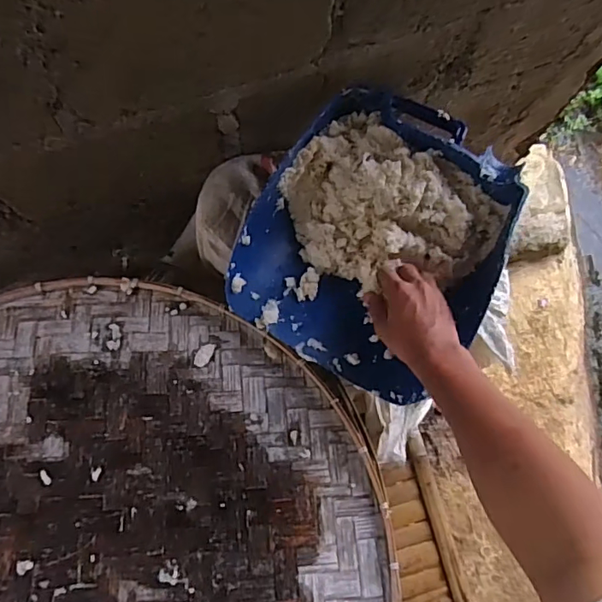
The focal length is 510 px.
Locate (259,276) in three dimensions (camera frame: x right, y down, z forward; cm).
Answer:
(-5.5, -3.2, 67.7)

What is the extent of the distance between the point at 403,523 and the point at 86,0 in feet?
2.68

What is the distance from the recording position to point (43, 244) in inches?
31.50

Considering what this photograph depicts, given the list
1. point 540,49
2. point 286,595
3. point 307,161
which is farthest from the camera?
point 540,49

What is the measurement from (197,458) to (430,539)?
1.402 feet

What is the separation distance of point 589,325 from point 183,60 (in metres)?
1.31

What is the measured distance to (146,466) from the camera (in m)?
0.63

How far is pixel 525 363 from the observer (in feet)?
4.27

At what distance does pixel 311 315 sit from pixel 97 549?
0.37m

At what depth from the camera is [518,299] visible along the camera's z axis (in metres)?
1.32

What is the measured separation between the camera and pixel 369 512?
0.63 meters

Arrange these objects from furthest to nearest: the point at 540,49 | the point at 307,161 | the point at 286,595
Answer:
the point at 540,49 > the point at 307,161 > the point at 286,595

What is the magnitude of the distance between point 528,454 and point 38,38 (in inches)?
21.13

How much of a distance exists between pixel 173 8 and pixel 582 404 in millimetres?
1327

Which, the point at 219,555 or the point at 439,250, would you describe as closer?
the point at 219,555

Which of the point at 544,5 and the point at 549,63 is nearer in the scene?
the point at 544,5

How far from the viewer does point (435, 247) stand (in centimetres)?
67.5

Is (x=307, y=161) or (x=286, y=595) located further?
(x=307, y=161)

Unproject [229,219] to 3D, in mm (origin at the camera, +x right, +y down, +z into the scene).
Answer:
(-98, -113, 703)

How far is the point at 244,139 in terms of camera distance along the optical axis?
71.9 cm

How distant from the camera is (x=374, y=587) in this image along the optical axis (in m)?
0.61

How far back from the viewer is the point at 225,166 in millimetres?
734

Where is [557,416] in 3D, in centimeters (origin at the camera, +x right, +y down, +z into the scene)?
(63.3, 28.5, 129.5)
